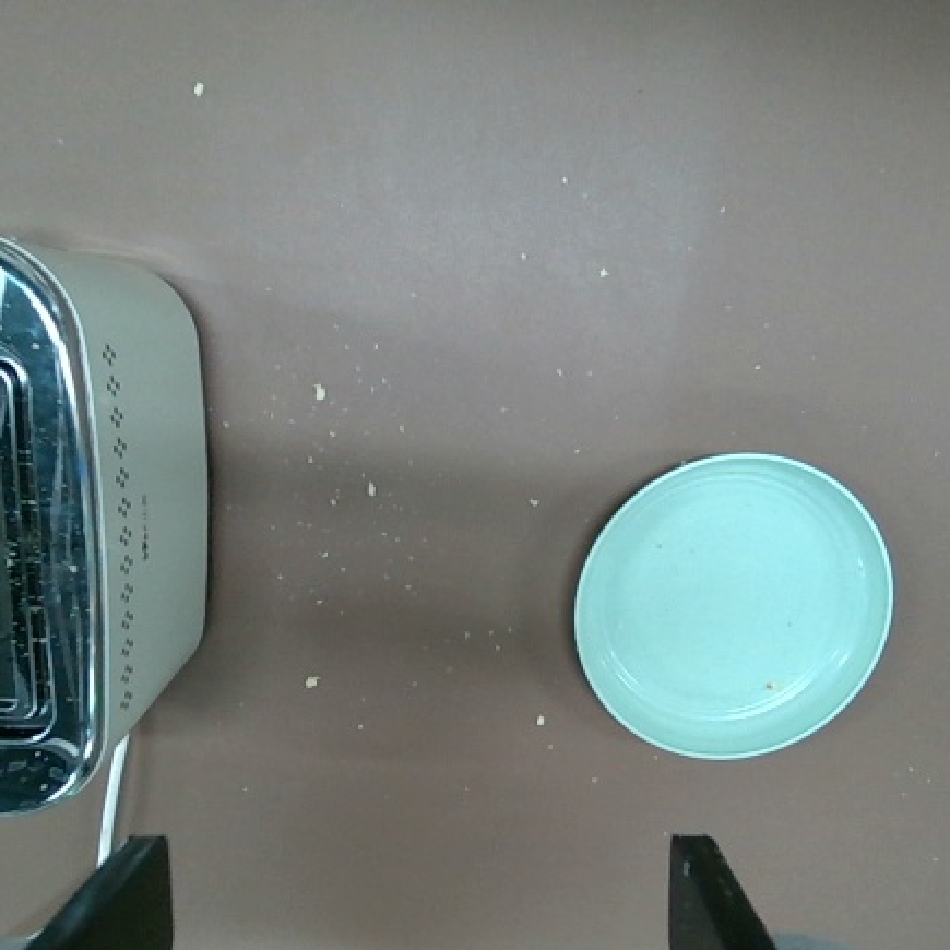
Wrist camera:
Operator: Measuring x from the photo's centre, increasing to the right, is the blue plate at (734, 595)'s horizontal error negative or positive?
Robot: positive
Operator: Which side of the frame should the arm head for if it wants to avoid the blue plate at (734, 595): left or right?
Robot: left
